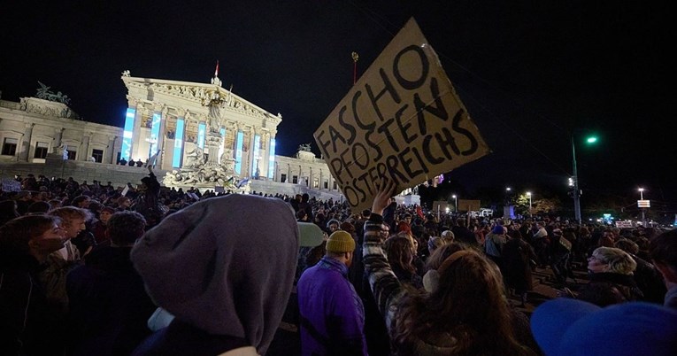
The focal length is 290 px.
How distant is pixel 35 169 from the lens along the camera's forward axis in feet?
75.4

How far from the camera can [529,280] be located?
262 inches

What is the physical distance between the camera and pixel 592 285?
271 centimetres

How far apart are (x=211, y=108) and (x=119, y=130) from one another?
17225 millimetres

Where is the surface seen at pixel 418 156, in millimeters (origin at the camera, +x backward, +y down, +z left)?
(-2309, -170, -626)

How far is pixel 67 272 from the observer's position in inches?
95.9

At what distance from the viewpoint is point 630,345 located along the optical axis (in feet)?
1.73

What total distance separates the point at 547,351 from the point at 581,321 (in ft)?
0.52

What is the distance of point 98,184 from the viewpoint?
15.9 metres

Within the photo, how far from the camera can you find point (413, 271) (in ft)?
10.7

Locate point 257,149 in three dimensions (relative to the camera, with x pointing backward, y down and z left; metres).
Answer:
(-47.84, -4.68, 13.11)

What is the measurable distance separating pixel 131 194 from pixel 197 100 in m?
31.9

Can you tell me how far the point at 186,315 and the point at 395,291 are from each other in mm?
1239

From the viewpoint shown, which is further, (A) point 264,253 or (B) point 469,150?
(B) point 469,150

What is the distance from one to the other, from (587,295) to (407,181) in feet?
6.67

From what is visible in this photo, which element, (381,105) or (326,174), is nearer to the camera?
(381,105)

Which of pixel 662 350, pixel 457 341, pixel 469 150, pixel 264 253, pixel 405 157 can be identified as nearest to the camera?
pixel 662 350

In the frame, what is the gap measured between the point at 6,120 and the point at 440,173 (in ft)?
172

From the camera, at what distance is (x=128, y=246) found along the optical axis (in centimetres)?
232

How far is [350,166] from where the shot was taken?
2.83m

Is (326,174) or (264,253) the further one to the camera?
(326,174)

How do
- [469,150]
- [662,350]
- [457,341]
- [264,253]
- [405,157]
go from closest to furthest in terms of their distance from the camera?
[662,350] → [264,253] → [457,341] → [469,150] → [405,157]

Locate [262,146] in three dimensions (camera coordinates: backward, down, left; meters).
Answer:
(-48.75, -5.21, 12.63)
